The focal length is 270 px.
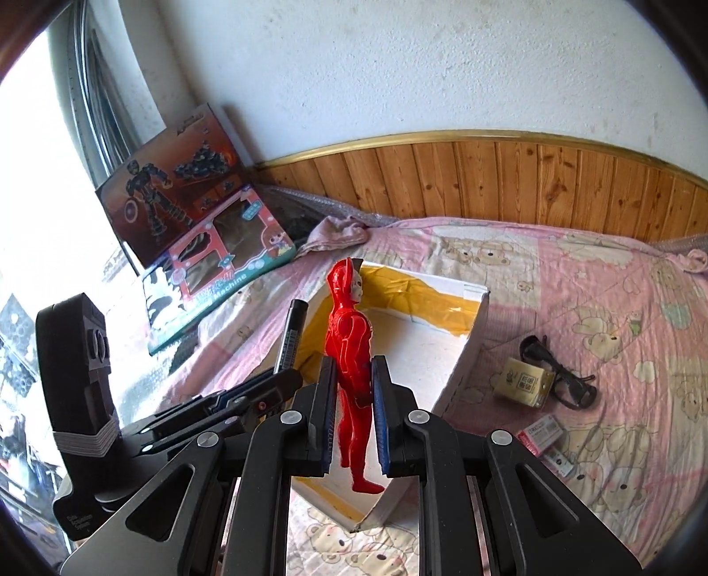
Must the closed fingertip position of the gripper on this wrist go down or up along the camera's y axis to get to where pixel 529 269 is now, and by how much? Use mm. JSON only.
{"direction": "up", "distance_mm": 84}

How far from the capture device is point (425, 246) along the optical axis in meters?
0.59

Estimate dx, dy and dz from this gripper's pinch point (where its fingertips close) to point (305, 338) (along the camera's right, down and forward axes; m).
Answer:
(-0.068, 0.031, 0.269)

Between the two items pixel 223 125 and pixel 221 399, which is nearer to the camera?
pixel 221 399

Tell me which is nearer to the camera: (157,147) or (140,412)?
(140,412)

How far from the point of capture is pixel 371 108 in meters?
0.50

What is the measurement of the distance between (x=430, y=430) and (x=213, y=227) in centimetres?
78.1

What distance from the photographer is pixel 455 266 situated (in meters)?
0.52

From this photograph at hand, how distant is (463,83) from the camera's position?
375mm

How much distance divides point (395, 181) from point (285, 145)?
0.33m

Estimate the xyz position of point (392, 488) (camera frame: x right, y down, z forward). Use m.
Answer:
(0.038, 0.176, 0.198)

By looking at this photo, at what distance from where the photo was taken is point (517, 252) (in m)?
0.49

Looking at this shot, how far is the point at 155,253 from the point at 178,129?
383 millimetres

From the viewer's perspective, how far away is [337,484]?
29.6cm

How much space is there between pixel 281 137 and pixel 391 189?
343 mm

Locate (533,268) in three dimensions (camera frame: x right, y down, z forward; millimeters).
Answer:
(361, -49, 448)

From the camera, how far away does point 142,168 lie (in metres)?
0.56

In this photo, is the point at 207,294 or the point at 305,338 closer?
the point at 305,338

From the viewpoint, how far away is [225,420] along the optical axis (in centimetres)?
11.0

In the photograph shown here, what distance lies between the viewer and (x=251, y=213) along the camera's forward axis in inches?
26.87

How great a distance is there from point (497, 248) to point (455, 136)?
0.829 ft

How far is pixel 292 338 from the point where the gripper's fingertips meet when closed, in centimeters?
7.0

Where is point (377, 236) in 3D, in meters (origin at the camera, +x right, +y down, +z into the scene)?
(0.068, -0.143, 0.673)

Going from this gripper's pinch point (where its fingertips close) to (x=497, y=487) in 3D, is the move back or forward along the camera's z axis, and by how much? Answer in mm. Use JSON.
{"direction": "back", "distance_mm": 80}

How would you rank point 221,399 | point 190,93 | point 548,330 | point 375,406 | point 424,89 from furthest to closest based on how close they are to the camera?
point 190,93, point 424,89, point 548,330, point 221,399, point 375,406

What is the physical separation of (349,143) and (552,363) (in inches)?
24.18

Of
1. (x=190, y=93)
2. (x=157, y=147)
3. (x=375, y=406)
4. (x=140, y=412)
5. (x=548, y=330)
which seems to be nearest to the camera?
(x=375, y=406)
